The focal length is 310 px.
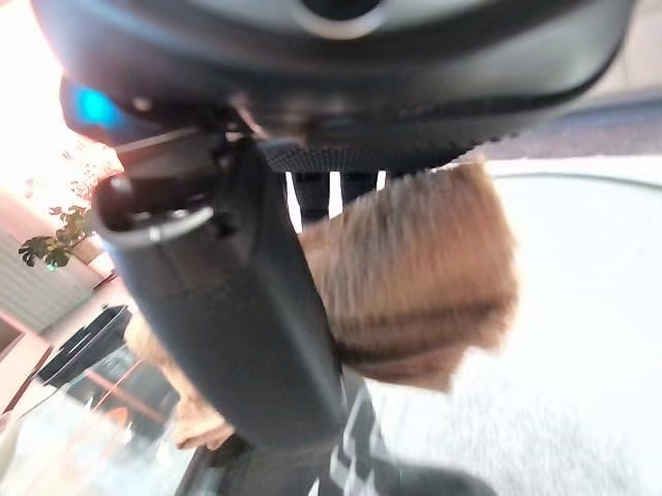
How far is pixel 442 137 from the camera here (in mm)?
62

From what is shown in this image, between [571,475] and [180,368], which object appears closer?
[180,368]

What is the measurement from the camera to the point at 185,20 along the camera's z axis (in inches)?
1.65

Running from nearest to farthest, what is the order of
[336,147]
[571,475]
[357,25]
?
[357,25], [336,147], [571,475]

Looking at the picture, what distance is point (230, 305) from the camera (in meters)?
0.06

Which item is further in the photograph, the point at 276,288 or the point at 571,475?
the point at 571,475

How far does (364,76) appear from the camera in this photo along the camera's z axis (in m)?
0.05

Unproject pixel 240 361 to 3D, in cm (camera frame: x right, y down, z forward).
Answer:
(-2.0, 2.4, 7.1)

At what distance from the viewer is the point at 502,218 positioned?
0.08 meters

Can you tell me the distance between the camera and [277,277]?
6.5cm

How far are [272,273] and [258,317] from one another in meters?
0.01

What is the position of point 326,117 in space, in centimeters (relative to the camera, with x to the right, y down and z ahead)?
(-0.1, -2.4, 5.4)

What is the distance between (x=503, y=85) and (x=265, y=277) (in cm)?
5.3

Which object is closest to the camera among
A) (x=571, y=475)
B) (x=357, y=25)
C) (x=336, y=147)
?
(x=357, y=25)

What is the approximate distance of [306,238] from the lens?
94 millimetres

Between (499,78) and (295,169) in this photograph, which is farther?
(295,169)

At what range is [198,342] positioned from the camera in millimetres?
65

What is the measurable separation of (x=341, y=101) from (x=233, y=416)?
7.8cm

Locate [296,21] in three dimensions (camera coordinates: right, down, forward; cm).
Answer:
(-0.5, -3.2, 4.3)

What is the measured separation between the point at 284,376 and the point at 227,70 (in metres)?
0.06

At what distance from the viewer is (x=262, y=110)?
0.05 m

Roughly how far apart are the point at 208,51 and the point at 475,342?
8.8cm
